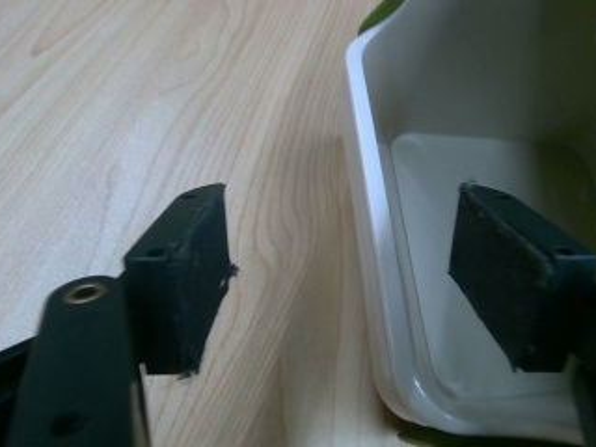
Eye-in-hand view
**Question:** Length of the straight line joining pixel [194, 384] and pixel [554, 308], in inches? Return JSON.
**Answer:** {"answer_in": 5.0}

**Question:** From the viewpoint of this shot, is pixel [554, 308] under 5.4 inches away? Return JSON.
**Answer:** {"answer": true}

**Question:** Under 10 inches from the camera, pixel [349, 230]? Return JSON.
**Answer:** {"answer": true}

**Question:** How far is pixel [194, 384] from me, looking through this camera, in inches? Return JSON.
**Answer:** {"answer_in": 6.1}

**Question:** Pixel [280, 47] is how far from the camera, in inches? Return JSON.
**Answer:** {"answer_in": 9.2}

**Question:** What's the camera's distance to pixel [528, 129], in inches? Return JSON.
**Answer:** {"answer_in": 8.5}

**Question:** So how far away from us is pixel [338, 47] in this picture, in inches? Return JSON.
**Answer:** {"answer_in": 9.6}

**Question:** Report the depth value at pixel [334, 108]. In inches, please. Return JSON.
**Answer:** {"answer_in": 8.8}

